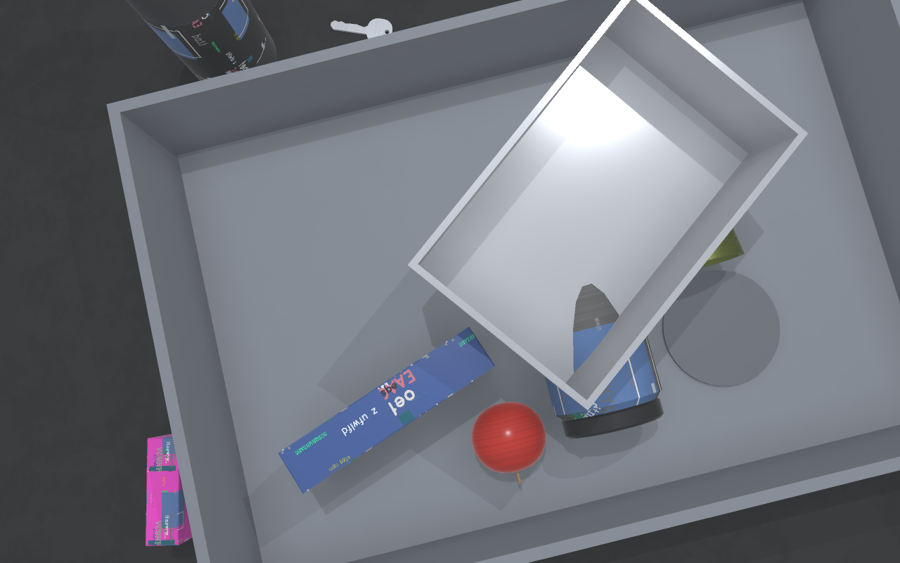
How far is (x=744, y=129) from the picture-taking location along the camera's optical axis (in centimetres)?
57.6

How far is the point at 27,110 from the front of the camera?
0.729m

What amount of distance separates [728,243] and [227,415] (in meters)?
0.437

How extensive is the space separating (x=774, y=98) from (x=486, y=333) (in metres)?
0.332

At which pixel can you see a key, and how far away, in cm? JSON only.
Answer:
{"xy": [368, 30], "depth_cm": 72.5}

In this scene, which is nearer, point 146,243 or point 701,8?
point 146,243

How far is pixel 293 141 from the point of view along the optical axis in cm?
71.5

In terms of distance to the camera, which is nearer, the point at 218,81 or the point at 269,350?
the point at 218,81

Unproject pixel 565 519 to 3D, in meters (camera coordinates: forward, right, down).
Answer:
(0.623, 0.091, 0.187)

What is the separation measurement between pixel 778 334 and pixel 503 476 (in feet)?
0.865

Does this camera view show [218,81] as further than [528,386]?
No

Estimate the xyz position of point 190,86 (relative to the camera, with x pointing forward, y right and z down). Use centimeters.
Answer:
(60.1, -19.7, -14.8)

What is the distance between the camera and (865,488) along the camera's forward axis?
665 mm

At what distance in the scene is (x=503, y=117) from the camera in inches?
27.99

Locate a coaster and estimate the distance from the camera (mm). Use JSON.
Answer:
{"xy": [722, 329], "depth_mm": 678}

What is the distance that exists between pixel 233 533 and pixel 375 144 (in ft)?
1.144

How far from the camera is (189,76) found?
2.390 ft

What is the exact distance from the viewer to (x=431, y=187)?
70.5 cm

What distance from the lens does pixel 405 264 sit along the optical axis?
0.698m
